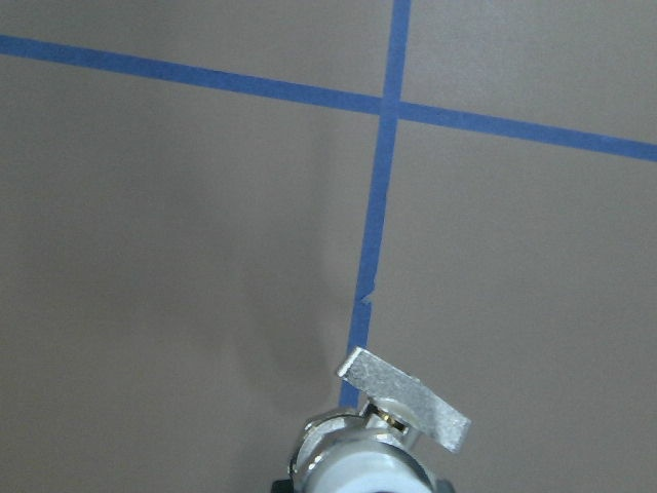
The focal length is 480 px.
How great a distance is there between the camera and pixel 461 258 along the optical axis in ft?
0.847

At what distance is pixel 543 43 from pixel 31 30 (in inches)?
10.93

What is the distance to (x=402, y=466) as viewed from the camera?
151 millimetres

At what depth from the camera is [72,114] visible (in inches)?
9.71

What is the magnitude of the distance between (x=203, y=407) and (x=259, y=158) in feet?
0.433

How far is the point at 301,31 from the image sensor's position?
0.258 m

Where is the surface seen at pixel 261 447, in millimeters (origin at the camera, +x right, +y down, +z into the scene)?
(-35, 102, 245)

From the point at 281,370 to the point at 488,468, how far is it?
12.2 cm

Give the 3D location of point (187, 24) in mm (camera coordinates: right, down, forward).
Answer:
(-75, -119, 253)

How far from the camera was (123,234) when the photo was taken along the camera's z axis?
0.805 ft

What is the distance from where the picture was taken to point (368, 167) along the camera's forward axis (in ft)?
0.843

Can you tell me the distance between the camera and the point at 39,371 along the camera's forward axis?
0.785ft

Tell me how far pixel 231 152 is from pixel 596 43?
0.216m

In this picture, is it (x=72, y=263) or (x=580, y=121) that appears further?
(x=580, y=121)

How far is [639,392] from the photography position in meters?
0.262

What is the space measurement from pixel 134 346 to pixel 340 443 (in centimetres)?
13.2

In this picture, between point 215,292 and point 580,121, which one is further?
point 580,121

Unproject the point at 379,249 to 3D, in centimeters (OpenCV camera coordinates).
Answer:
(2.7, 0.0, 25.5)

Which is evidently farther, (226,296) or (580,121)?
(580,121)

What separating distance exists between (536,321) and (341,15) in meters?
0.198

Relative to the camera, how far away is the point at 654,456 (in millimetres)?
261
